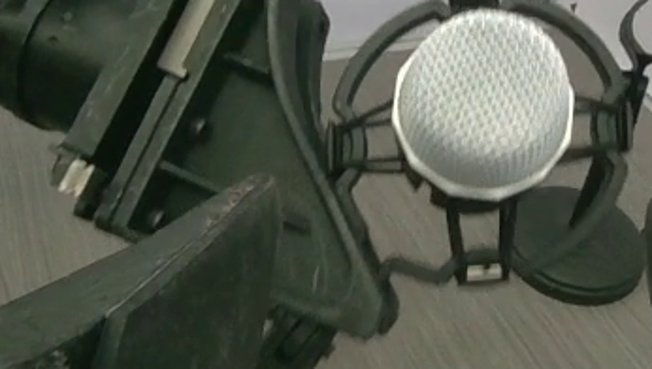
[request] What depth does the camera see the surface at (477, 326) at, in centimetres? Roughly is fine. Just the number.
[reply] 55
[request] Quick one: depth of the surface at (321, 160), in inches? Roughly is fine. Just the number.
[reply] 10
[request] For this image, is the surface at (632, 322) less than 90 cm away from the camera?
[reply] Yes
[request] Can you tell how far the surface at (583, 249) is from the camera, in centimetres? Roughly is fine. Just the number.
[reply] 59
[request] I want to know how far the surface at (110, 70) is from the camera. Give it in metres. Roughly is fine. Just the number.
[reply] 0.25
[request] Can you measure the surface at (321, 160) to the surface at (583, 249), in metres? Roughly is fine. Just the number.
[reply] 0.39
